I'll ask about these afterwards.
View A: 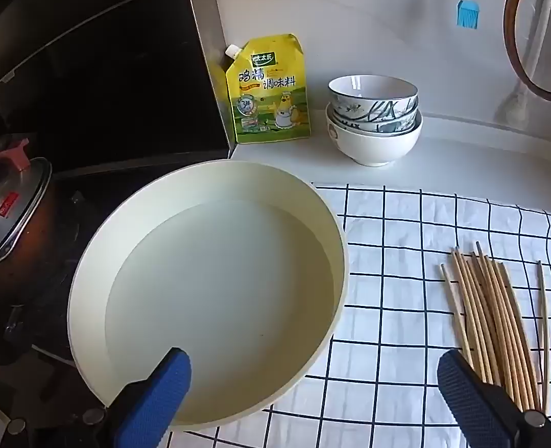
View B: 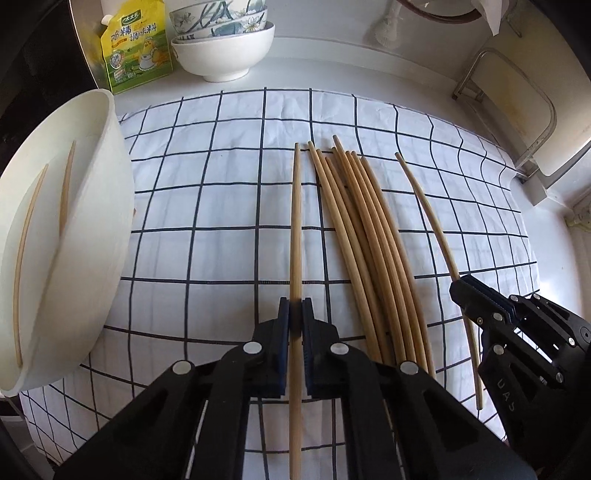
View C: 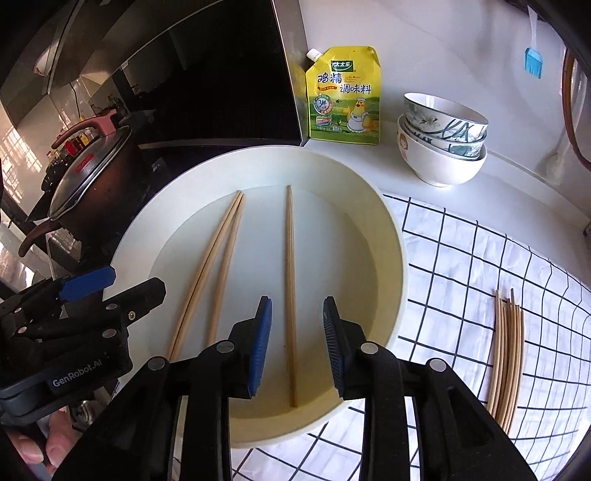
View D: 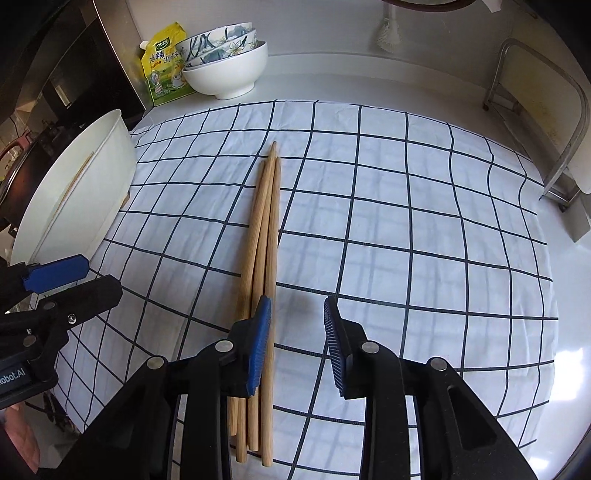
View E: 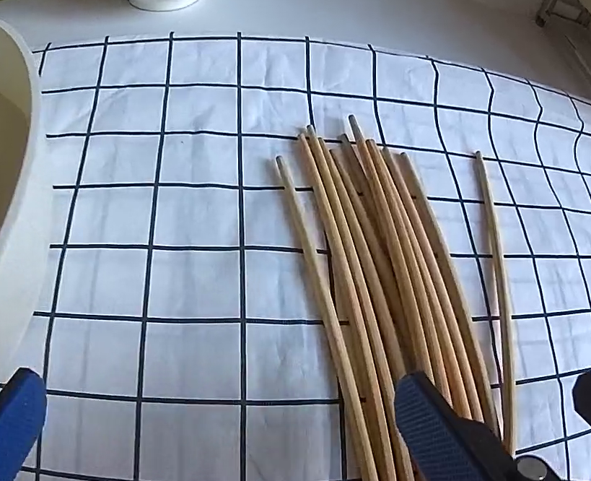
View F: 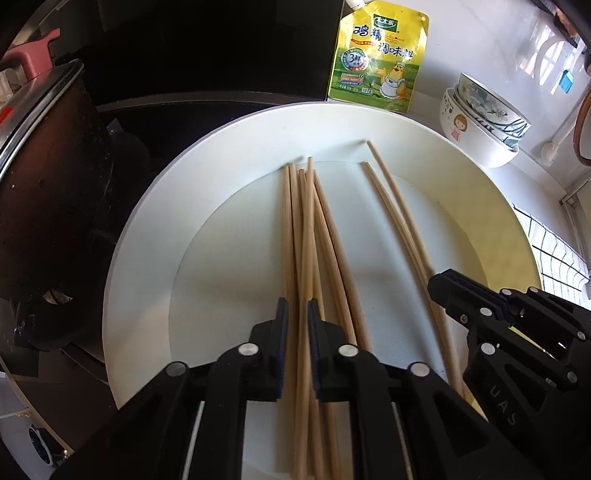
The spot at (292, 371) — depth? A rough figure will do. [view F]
about 0.12 metres

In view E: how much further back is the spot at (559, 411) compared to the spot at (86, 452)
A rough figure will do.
about 0.05 metres

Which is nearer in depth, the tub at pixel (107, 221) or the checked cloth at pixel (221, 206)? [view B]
the tub

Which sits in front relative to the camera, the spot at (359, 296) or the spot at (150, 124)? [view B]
the spot at (359, 296)

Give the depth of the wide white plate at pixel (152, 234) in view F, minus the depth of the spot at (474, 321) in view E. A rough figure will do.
-0.12 metres

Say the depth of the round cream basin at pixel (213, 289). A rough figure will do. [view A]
about 0.32 metres

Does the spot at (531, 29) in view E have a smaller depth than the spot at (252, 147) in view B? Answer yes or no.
no

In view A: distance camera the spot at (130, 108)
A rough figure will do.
about 0.46 metres

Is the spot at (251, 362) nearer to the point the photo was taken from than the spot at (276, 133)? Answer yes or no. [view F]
yes

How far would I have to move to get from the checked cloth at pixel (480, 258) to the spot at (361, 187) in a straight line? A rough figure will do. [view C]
about 0.17 metres

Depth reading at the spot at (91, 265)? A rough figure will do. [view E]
about 0.21 metres

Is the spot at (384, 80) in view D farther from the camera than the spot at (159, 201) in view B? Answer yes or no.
yes

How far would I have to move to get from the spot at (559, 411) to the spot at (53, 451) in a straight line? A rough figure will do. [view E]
about 0.27 metres

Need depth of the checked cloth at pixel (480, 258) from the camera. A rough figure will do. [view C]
about 0.20 metres

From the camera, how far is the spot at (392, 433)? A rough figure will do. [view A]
about 0.21 metres

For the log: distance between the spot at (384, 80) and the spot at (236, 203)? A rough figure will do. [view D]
about 0.33 metres

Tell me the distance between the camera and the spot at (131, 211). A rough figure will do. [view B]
about 0.14 metres

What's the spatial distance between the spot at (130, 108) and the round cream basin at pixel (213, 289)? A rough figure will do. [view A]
about 0.35 metres

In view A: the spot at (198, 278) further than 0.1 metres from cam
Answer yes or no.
yes

